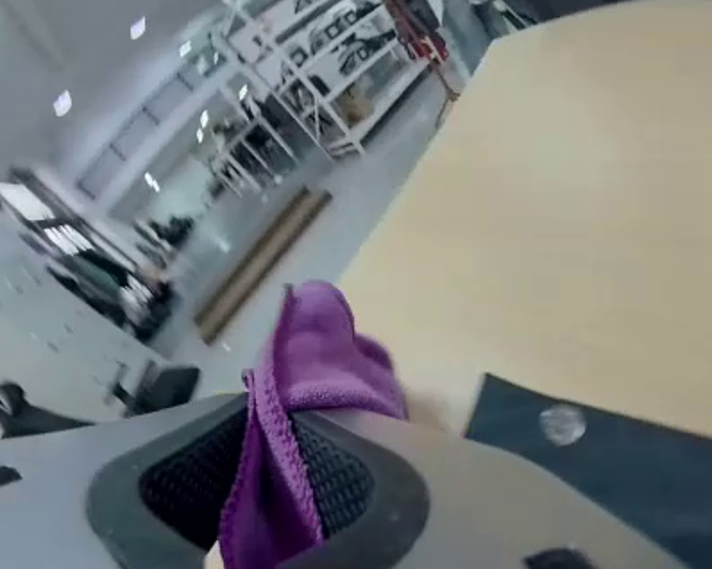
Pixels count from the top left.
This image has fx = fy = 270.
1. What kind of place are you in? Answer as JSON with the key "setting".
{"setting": "a large indoor workshop or warehouse"}
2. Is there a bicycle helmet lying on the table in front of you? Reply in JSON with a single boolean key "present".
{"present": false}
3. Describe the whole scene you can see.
Your gripper is holding a bunched purple cloth next to a pale wooden-looking tabletop, which has a dark flat item with a round, shiny spot on it. Behind, tilted in the view, is a large indoor space with a grey floor, white metal shelving and bright ceiling lights. A long brown object lies on the floor, and assorted equipment stands off to the left.
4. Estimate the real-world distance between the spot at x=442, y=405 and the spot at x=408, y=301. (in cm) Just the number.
8.7
